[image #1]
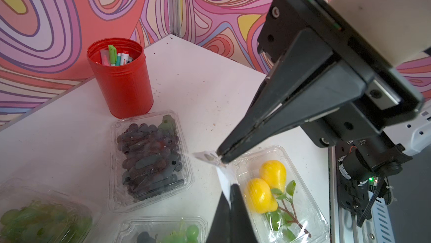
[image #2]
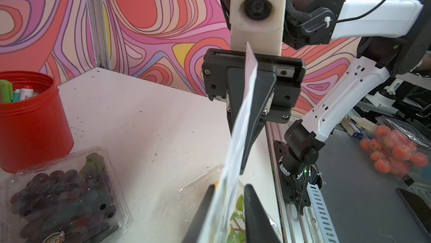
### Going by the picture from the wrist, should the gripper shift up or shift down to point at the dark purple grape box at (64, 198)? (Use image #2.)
Down from the camera's view.

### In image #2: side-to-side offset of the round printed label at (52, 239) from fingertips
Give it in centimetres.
Roughly 22.8 cm to the left.

